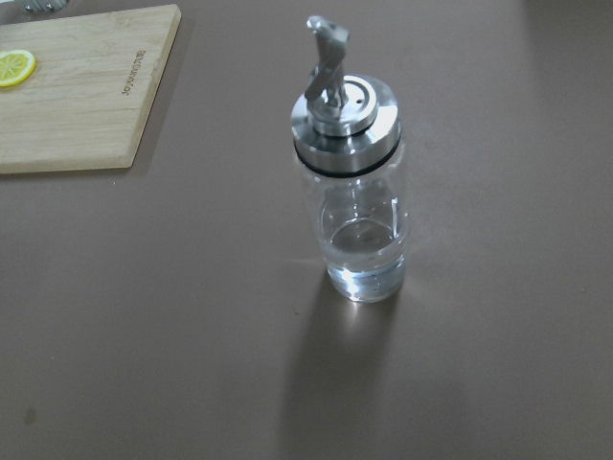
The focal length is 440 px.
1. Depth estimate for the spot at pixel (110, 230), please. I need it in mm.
402 mm
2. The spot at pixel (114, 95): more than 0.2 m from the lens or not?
yep
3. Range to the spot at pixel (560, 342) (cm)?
29.5 cm
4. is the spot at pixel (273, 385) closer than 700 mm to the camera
yep
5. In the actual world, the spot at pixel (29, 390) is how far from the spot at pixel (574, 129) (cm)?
48.8 cm
